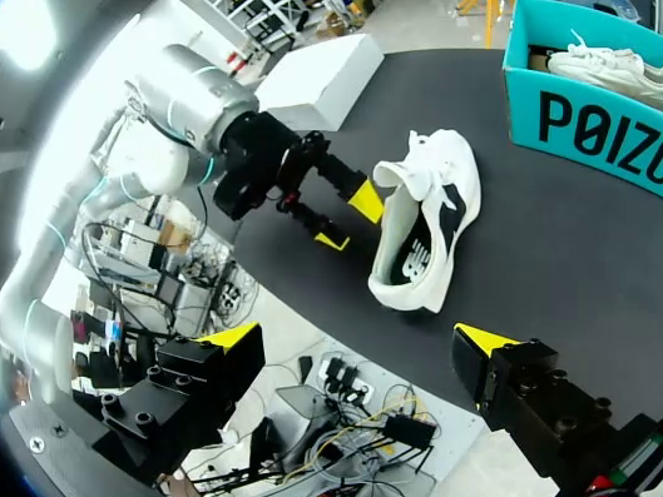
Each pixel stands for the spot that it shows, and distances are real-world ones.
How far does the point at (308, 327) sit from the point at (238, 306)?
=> 65.5 centimetres
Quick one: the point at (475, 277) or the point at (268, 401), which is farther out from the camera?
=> The point at (268, 401)
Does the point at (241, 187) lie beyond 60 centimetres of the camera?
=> No
